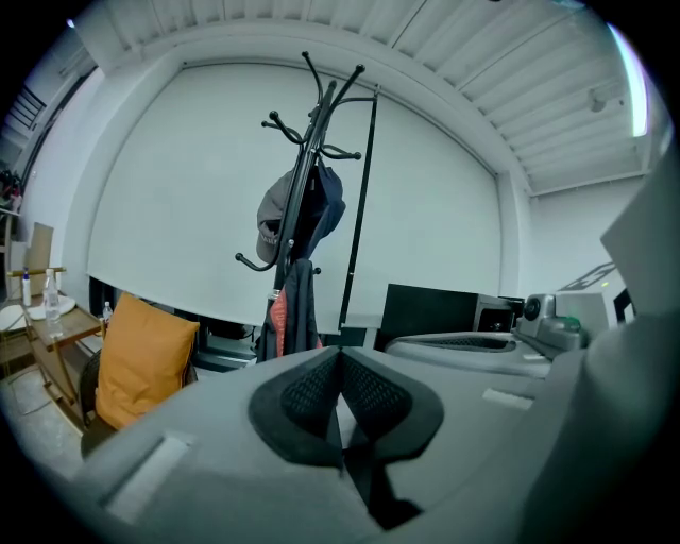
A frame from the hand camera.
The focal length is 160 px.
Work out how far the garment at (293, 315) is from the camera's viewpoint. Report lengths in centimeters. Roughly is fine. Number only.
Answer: 22
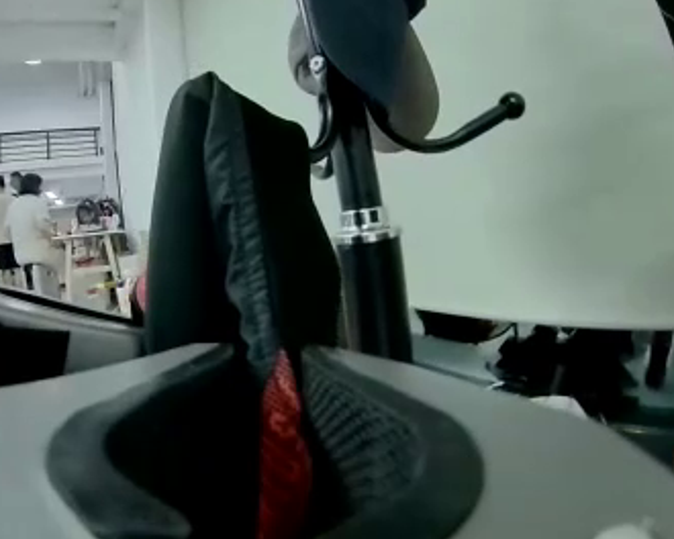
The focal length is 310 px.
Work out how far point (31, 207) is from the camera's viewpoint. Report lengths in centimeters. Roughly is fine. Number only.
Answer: 178
